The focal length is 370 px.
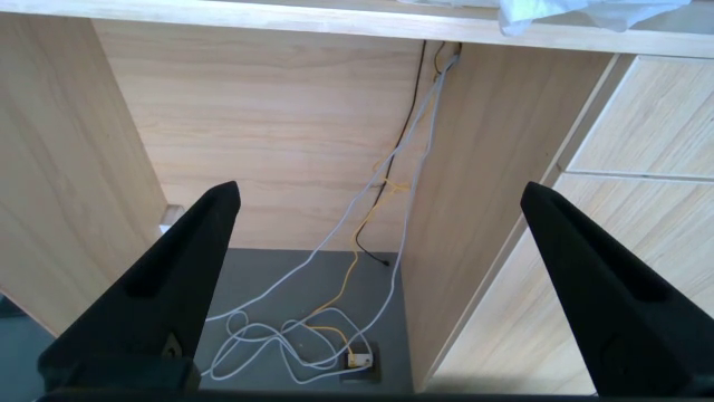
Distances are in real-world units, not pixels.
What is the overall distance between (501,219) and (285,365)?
0.74 meters

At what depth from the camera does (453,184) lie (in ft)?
2.37

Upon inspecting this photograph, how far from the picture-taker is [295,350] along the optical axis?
1.02 m

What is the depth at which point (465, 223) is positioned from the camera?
0.66 meters

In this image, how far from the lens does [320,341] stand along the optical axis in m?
1.04

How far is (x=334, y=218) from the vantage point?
43.81 inches

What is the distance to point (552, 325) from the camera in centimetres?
63.6

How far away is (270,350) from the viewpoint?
3.361ft

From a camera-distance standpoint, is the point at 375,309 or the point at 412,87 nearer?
the point at 412,87

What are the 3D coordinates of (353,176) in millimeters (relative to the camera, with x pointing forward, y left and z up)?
(997, 13, 89)

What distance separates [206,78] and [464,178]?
0.57 m

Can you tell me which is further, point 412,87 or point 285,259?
point 285,259

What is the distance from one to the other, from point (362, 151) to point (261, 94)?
0.887 feet

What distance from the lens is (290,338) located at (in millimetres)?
1042

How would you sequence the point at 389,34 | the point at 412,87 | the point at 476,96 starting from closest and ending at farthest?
the point at 389,34 < the point at 476,96 < the point at 412,87

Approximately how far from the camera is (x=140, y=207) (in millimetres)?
921

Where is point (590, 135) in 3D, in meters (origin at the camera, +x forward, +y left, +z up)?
(0.358, -0.220, 0.071)

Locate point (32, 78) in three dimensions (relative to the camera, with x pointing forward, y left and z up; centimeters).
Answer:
(60.7, 52.2, 21.3)

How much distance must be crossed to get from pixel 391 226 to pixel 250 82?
1.848 feet

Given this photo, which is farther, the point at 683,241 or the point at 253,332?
the point at 253,332

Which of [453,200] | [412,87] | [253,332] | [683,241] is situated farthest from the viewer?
[253,332]

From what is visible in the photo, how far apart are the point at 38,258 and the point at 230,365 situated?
0.52 metres

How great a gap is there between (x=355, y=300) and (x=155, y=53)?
79.4 cm
